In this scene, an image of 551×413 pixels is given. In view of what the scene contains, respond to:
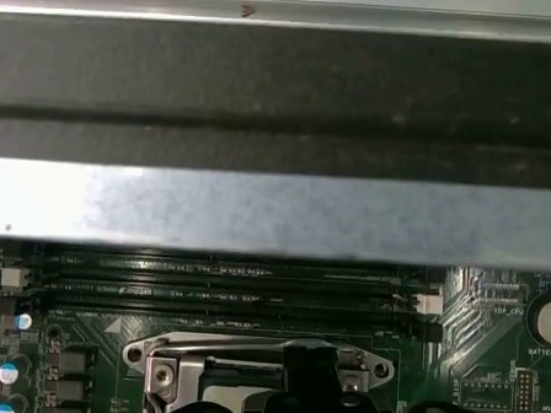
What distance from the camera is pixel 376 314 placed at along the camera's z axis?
0.611ft

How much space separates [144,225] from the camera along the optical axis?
0.041 m

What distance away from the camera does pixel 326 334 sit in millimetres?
186

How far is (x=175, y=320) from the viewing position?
188 millimetres

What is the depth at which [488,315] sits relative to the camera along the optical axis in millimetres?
188

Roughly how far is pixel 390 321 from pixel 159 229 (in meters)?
0.161

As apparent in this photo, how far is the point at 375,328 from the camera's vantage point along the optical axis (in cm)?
18.7

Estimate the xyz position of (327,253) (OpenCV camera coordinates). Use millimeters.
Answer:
(4, 4, 41)

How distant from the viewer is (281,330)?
7.36 inches

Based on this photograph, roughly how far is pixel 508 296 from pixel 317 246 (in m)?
0.173

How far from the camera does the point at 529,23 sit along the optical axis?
0.704ft

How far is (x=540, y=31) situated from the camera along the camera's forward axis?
8.41 inches

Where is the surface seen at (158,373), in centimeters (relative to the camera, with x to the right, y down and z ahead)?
(-4.4, 6.2, 18.4)

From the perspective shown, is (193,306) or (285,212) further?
(193,306)

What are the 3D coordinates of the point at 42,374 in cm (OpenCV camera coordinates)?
(-8.9, 6.4, 18.9)

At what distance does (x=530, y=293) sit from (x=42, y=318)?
0.187 m

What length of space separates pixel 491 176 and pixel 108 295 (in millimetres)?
173

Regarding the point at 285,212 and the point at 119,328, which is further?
the point at 119,328

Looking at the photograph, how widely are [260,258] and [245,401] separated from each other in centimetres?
5.1

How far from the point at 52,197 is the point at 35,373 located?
178 millimetres
